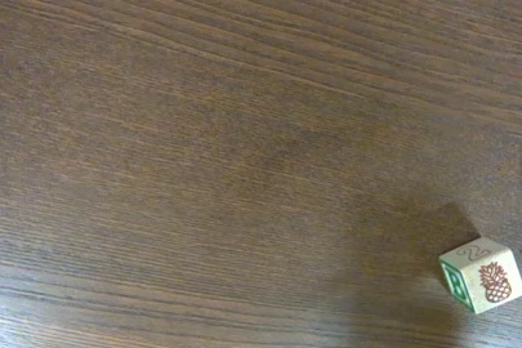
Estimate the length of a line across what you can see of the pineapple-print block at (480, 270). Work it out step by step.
Real span ≈ 3.9 cm
Edge pixels: (470, 243), (494, 307)
Span in pixels = sqrt((494 - 470)^2 + (307 - 243)^2) = 68 px
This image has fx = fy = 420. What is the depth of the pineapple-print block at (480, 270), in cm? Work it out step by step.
Depth = focal length * real span / span in pixels = 420 * 3.9 / 68 = 24.1 cm
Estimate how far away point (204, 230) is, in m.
0.26
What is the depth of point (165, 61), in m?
0.23
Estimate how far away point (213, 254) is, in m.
0.26
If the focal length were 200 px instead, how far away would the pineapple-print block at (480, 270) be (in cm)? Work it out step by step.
Depth = focal length * real span / span in pixels = 200 * 3.9 / 68 = 11.5 cm
